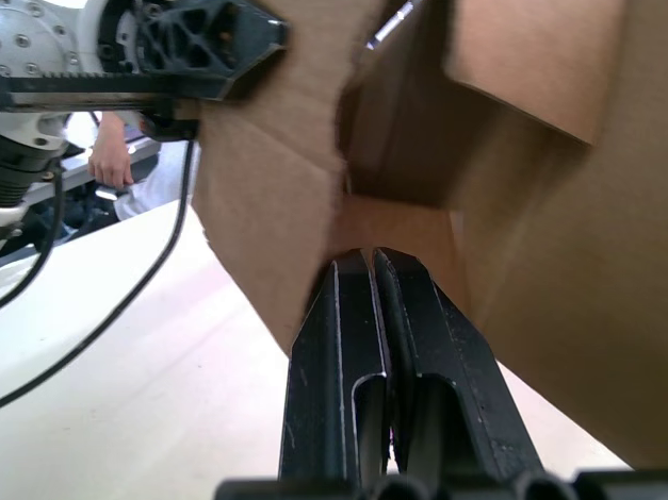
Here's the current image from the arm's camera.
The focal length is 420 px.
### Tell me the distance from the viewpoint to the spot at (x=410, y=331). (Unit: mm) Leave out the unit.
65

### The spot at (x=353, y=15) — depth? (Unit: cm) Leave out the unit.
7.6

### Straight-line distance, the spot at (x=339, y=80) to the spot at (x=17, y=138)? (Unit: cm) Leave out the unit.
21.0

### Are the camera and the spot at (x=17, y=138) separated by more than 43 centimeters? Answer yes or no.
No.

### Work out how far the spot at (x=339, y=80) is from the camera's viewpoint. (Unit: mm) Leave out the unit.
80

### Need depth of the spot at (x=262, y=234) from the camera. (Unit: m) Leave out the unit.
0.106

